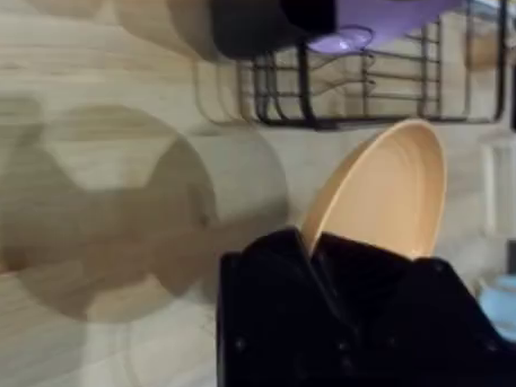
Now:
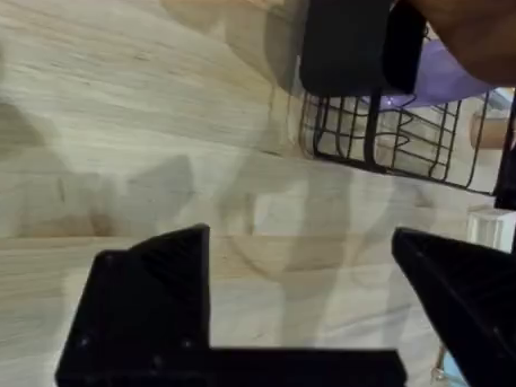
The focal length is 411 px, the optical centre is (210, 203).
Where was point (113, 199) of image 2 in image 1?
[18, 228]
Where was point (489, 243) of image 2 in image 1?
[509, 175]
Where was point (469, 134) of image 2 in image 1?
[462, 58]
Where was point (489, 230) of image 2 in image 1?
[505, 161]
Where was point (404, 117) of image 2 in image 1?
[368, 59]
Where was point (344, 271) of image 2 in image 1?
hidden
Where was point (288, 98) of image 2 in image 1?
[216, 69]
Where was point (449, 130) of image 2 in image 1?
[433, 59]
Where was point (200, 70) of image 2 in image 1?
[93, 63]
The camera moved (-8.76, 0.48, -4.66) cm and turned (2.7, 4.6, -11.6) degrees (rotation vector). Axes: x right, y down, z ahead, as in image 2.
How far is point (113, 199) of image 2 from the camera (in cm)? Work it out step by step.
In image 1: (18, 228)
Lens distortion: small
With the camera's turn undone = (18, 228) rotated by (-2.7, -4.6, 11.6) degrees = (-27, 204)
Shift in x = -27 - 113 = -140 px
Pixels from centre = -27 - 210 = -237 px
Depth = (focal length * move right - pixels from centre * move ahead) / shift = (411 * (-8.76) - (-237) * (-4.66)) / (-140) = (-3600.36 - 1104.42) / (-140) = -4704.78 / (-140) = 33.6 cm
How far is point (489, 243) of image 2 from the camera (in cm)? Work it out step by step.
In image 1: (509, 175)
Lens distortion: small
With the camera's turn undone = (509, 175) rotated by (-2.7, -4.6, 11.6) degrees = (459, 250)
Shift in x = 459 - 489 = -30 px
Pixels from centre = 459 - 210 = 249 px
Depth = (focal length * move right - pixels from centre * move ahead) / shift = (411 * (-8.76) - 249 * (-4.66)) / (-30) = (-3600.36 - (-1160.34)) / (-30) = -2440.02 / (-30) = 81.3 cm
